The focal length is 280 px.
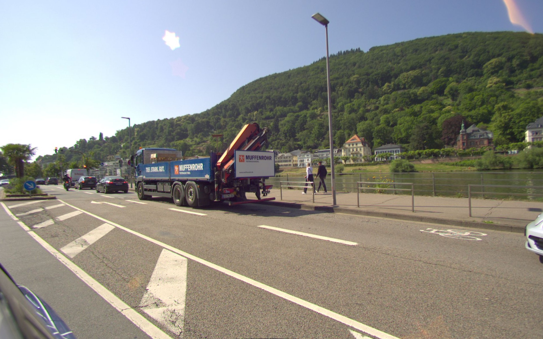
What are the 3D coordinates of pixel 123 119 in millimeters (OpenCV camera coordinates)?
(-14904, -4907, 29281)

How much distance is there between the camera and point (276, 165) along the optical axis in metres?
11.4

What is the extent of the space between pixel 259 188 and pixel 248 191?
0.53m

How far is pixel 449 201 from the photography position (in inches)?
437

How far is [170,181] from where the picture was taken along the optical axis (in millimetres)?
13539

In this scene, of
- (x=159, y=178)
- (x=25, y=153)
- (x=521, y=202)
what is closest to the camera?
(x=521, y=202)

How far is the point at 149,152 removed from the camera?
54.6 feet

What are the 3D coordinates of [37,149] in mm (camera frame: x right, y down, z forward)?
(-19283, -1522, 23635)

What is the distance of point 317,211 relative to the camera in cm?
1087

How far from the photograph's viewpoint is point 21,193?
1958cm

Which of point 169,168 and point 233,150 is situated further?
point 169,168

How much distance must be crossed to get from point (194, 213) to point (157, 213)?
4.64 ft

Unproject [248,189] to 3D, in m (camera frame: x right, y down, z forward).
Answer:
(-0.74, 0.78, 10.84)

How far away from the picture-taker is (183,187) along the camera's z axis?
12654 mm

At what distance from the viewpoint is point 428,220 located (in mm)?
8102

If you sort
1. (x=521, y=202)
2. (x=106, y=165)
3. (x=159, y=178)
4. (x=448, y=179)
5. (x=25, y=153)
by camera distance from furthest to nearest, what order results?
(x=106, y=165), (x=25, y=153), (x=159, y=178), (x=448, y=179), (x=521, y=202)

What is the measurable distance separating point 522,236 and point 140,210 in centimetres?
1265

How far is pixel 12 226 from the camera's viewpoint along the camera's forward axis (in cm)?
829

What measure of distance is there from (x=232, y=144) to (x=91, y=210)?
22.5 ft

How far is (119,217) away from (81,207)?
16.8 feet

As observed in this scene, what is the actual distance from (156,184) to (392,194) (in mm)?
12950

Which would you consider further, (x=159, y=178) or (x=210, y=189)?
(x=159, y=178)

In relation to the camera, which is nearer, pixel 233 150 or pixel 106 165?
pixel 233 150
